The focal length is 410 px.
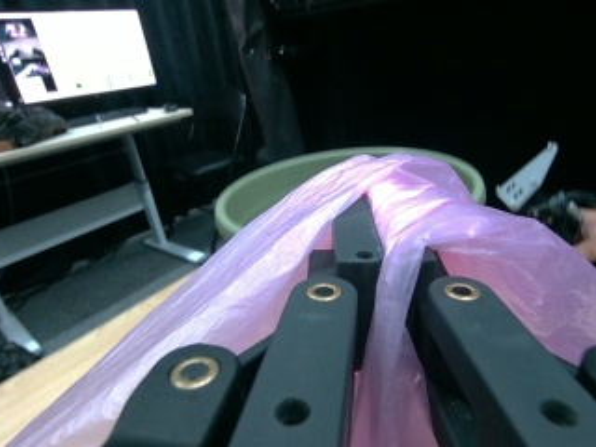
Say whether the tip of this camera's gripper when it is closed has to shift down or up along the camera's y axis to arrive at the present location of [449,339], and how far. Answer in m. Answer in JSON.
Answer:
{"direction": "down", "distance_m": 0.017}

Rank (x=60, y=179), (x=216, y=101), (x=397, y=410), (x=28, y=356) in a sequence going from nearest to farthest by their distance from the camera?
(x=397, y=410) → (x=28, y=356) → (x=60, y=179) → (x=216, y=101)

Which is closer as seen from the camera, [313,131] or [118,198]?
[313,131]

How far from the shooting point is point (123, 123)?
169.6 centimetres

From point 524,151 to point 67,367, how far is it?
1090 millimetres

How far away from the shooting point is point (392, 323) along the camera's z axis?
0.08 m

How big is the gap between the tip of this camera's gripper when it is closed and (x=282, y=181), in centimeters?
31.8

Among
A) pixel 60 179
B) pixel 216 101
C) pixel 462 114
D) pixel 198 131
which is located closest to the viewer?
pixel 462 114

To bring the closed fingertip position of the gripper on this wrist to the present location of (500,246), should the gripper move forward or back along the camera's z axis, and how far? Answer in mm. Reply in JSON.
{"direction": "back", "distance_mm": 18}

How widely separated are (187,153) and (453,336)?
2494 mm

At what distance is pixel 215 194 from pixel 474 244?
272.2 cm

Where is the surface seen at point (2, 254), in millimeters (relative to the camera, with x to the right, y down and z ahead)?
(-1232, 129, 1805)

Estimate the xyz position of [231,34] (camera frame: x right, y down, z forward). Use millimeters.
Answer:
(-370, -1075, 2334)

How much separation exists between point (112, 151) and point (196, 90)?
56.5 cm

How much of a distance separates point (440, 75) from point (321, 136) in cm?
59.3

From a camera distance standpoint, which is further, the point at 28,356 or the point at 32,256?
the point at 32,256

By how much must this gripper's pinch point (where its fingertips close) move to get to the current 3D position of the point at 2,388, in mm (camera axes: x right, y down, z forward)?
(-346, 181, 367)

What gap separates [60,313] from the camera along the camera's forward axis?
6.054 ft

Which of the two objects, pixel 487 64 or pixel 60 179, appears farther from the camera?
pixel 60 179

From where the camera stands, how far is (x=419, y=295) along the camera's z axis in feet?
0.28

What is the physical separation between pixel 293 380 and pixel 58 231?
220.1 cm

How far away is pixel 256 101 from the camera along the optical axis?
64.84 inches

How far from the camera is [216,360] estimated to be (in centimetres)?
6.3

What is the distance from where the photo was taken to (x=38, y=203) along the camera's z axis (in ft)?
6.46

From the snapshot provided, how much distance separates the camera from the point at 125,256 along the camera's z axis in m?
2.29

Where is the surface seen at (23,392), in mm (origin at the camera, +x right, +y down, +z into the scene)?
(-298, 184, 467)

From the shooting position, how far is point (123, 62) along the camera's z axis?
197.0 centimetres
